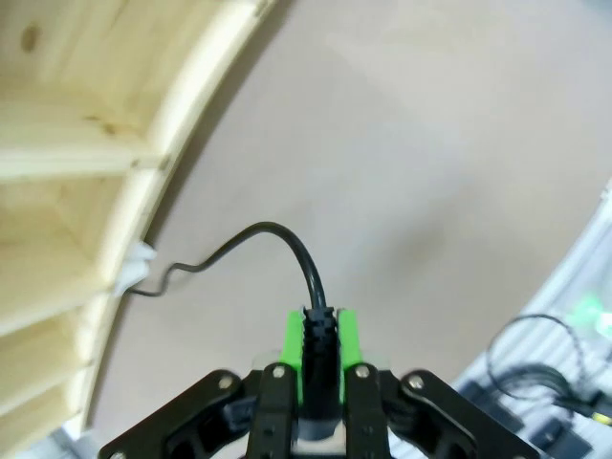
the white clip @ (139,259) depth estimate (centimetres) ... 44
camera range to the surface at (175,74) (centimetres) ... 32
depth offset the surface at (559,318) relative to the surface at (433,253) (centimetres) ... 8
the wooden shelf @ (85,143) distance from viewpoint (centimetres) ... 26
est. distance the wooden shelf @ (85,143) to the white clip @ (139,259) (centimetres) ... 22
distance from the surface at (422,120) to the surface at (433,253) (centimetres) ... 13
